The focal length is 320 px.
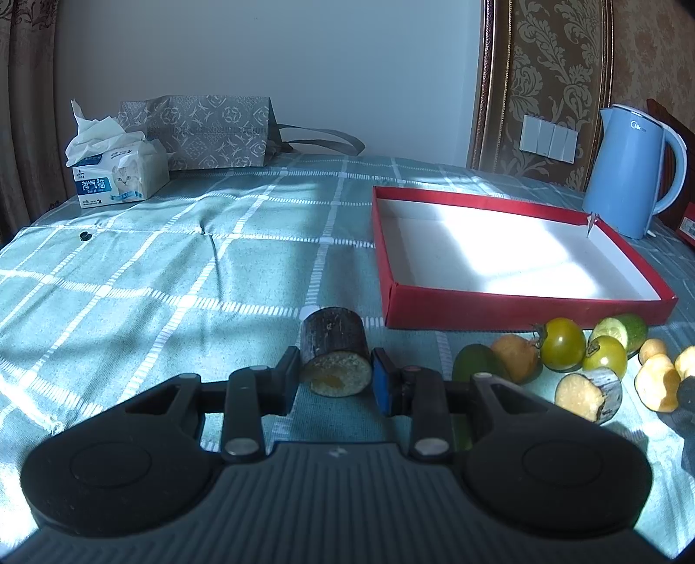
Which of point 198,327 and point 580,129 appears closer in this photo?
point 198,327

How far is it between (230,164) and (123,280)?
0.300 meters

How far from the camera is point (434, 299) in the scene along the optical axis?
0.614 ft

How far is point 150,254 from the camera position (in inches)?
10.59

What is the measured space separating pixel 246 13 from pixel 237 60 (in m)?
0.133

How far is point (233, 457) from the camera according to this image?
0.056 metres

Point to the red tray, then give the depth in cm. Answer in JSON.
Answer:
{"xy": [521, 310], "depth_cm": 19.0}

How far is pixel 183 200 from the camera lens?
0.383 m

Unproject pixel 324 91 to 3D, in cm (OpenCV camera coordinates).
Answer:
(-3.2, -42.5, 65.9)

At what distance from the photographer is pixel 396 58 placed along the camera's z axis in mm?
600

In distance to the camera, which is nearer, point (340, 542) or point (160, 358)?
point (340, 542)

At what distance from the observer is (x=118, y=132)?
348 millimetres

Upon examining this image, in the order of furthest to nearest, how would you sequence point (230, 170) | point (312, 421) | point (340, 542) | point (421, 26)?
point (421, 26)
point (230, 170)
point (312, 421)
point (340, 542)

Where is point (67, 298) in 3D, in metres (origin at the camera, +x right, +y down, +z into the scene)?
(-0.233, 0.019, 0.207)

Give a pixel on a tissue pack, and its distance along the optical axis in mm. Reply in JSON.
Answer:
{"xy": [117, 174], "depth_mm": 354}

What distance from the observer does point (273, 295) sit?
229mm

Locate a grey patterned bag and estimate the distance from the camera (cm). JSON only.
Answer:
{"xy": [204, 130], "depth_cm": 46.3}

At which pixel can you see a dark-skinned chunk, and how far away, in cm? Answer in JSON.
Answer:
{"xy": [333, 341], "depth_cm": 13.8}

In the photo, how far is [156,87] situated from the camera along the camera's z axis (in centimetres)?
66.2

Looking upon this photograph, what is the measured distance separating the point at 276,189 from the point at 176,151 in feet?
0.690

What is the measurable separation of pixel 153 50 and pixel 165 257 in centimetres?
76.0
